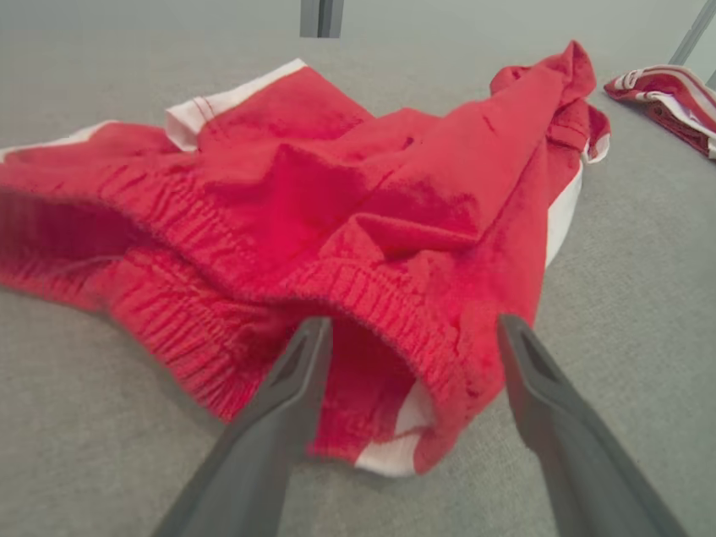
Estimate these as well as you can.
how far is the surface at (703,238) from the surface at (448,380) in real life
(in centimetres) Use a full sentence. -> A straight line from the surface at (448,380) to the surface at (703,238) would be 26.2 centimetres long.
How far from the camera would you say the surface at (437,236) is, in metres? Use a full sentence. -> The surface at (437,236) appears at a camera distance of 0.152 metres.
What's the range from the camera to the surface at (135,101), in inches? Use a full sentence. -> The range from the camera to the surface at (135,101) is 9.9 inches.
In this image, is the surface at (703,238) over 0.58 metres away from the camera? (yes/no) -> No
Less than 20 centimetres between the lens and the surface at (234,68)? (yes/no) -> No
